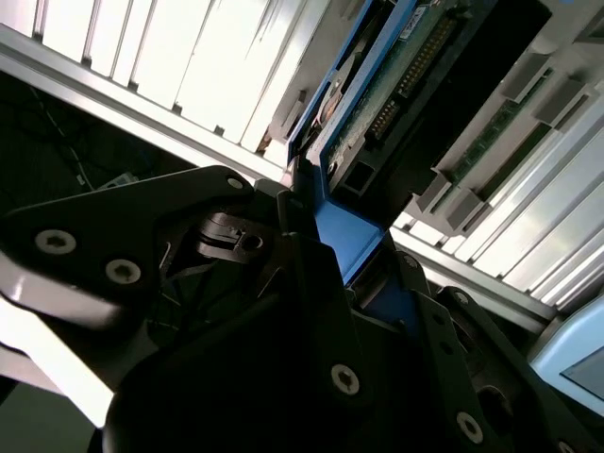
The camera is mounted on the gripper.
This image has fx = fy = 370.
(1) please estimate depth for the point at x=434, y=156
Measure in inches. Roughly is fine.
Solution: Roughly 5 in.
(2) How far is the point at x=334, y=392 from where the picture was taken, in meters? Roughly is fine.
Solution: Roughly 0.06 m.
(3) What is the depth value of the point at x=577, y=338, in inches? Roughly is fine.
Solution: Roughly 15 in.
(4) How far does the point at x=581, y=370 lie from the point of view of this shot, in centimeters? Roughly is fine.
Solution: Roughly 40 cm.
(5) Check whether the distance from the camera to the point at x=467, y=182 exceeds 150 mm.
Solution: Yes.
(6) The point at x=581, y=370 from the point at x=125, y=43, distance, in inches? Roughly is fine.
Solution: Roughly 22 in.
